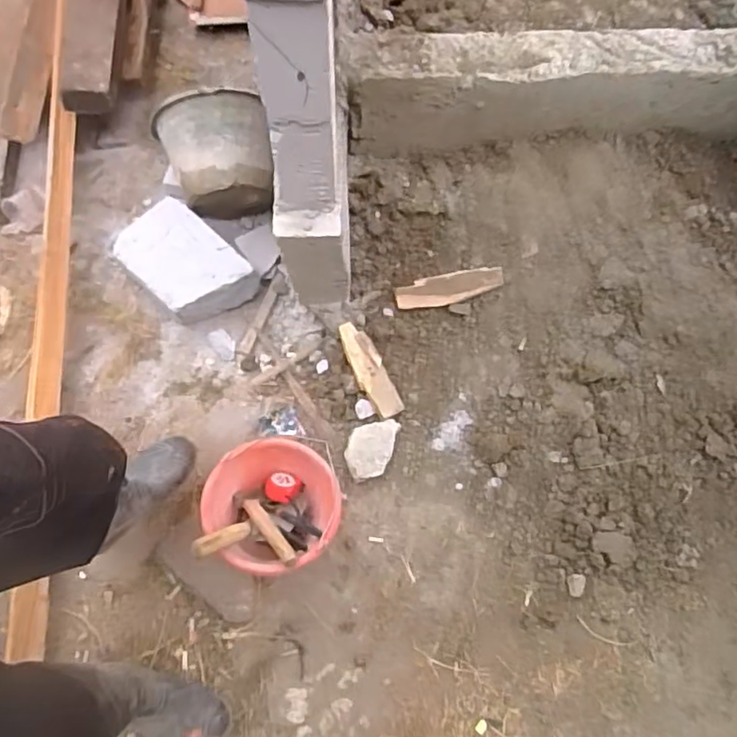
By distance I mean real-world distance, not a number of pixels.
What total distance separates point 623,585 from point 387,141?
41.14 inches

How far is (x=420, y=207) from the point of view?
4.315ft

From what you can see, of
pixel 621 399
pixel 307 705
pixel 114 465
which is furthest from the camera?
pixel 621 399

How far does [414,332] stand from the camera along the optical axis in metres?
1.321

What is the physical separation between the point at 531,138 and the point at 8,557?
1248 mm

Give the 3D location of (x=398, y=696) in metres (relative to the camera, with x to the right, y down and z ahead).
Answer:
(0.055, 0.605, 1.105)

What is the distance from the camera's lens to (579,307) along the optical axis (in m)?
1.300

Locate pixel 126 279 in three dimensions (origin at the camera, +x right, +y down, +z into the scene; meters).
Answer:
(-0.565, -0.208, 1.401)

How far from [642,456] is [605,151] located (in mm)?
681

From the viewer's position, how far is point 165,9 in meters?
1.725

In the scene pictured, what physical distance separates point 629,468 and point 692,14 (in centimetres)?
120.0

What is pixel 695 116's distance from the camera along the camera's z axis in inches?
53.54

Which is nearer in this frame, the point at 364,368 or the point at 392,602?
the point at 392,602

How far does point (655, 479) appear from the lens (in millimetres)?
1217

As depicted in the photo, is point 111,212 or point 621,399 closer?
point 621,399

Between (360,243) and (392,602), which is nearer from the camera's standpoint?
(392,602)

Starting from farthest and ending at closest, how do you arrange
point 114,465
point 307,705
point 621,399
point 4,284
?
point 4,284 > point 621,399 > point 307,705 > point 114,465

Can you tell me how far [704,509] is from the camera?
1.203 metres

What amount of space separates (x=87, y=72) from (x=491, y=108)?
898 millimetres

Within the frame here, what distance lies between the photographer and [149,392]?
1301 mm

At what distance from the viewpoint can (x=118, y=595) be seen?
1.153 meters

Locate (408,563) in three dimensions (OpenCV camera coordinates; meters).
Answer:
(0.080, 0.387, 1.187)

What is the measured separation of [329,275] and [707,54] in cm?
91.9
